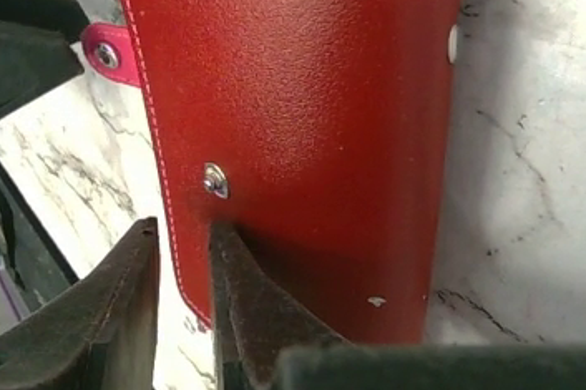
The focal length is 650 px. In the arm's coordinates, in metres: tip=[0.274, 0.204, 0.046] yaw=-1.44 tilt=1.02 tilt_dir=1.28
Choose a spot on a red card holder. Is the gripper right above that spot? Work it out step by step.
Red card holder: at (294, 70)
Going straight down, the gripper lands at: (299, 187)
Gap right in the picture ≈ 0.026 m
Gap up in the picture ≈ 0.047 m
Picture right, in the arm's axes = (cos(yaw), sin(yaw)) = (cos(-1.44), sin(-1.44)) = (0.130, -0.991)
Picture up, in the arm's axes = (-sin(yaw), cos(yaw)) = (0.991, 0.130)
Move = gap right * picture right + gap up * picture up = 0.026 * (0.130, -0.991) + 0.047 * (0.991, 0.130) = (0.050, -0.020) m
New position = tip + move = (0.274, 0.204) + (0.050, -0.020) = (0.324, 0.184) m
Distance to move = sqrt(0.050^2 + (-0.020)^2) = 0.054 m
Lined up (within 0.02 m)? 0.054 >= 0.02, so no
